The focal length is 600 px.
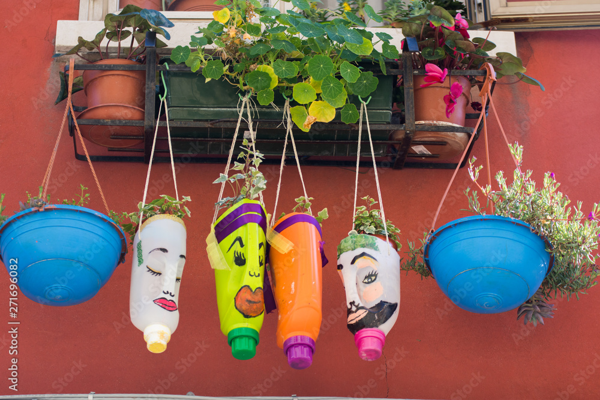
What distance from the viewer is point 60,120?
298 cm

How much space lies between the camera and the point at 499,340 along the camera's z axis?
262 cm

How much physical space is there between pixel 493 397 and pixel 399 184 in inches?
41.1

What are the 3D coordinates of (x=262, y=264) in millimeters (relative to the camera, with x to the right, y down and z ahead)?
(-123, 212, 1979)

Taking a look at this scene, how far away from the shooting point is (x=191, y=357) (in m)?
2.54

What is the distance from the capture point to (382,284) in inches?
77.6

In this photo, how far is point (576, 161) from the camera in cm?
301

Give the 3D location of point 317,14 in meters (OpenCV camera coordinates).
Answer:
(0.08, -0.92, 2.98)

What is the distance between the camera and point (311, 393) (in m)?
2.50

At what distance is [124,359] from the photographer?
2516 millimetres

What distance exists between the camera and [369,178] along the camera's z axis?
2.95 meters

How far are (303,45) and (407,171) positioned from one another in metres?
0.82

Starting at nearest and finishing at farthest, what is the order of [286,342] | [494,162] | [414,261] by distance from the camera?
[286,342] < [414,261] < [494,162]

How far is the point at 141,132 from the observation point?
2.70 m

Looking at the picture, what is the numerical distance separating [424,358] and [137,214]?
52.7 inches

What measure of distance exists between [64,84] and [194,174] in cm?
71

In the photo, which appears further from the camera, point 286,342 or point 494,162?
point 494,162

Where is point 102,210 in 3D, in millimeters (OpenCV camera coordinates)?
(-921, 48, 2820)

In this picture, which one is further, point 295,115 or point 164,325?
point 295,115

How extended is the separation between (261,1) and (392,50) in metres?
1.09

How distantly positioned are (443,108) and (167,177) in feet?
4.38

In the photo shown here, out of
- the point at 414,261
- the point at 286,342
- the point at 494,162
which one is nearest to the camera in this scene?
the point at 286,342

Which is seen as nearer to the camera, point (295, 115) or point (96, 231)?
point (96, 231)
